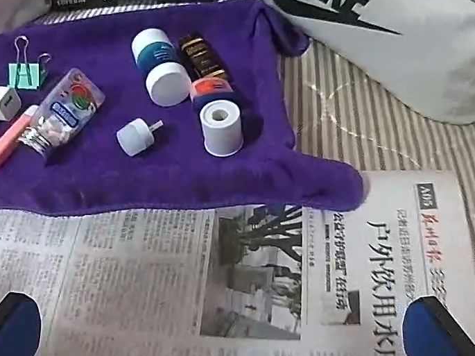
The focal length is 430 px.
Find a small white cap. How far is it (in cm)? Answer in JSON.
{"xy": [134, 137], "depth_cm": 31.9}
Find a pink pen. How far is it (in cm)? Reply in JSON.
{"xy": [3, 146], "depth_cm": 33.9}
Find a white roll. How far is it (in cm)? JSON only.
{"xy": [222, 137], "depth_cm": 30.7}
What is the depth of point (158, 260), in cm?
28.0
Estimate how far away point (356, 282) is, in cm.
25.4
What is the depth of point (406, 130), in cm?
33.1
